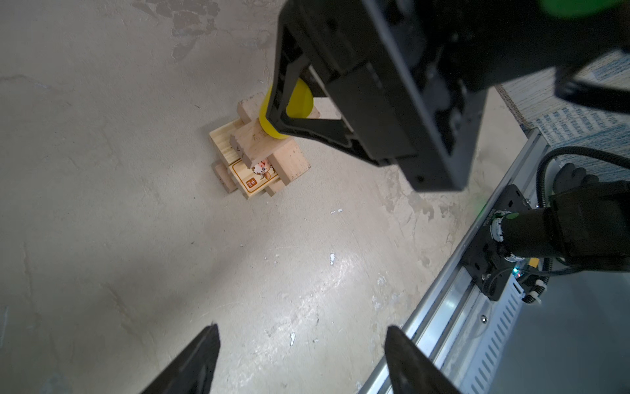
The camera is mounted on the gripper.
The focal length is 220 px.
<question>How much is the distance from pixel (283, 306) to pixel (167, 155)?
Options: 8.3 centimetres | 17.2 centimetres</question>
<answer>17.2 centimetres</answer>
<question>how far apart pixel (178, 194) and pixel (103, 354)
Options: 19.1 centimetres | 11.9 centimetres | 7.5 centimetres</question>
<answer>11.9 centimetres</answer>
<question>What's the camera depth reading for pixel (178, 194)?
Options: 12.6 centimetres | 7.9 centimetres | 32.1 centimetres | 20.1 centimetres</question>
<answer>20.1 centimetres</answer>
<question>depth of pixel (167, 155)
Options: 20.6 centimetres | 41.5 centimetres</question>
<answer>20.6 centimetres</answer>
